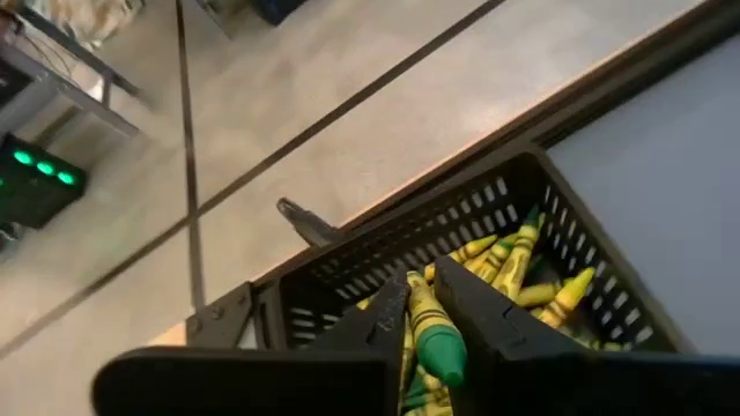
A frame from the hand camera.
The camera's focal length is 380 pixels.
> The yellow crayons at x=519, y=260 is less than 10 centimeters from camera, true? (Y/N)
N
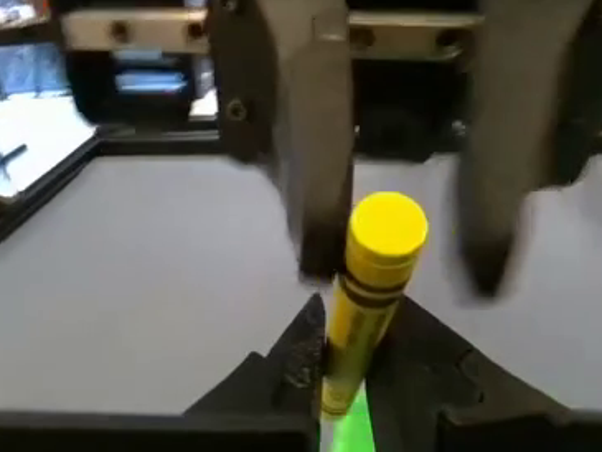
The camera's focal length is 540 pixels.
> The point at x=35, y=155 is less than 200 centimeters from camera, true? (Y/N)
N
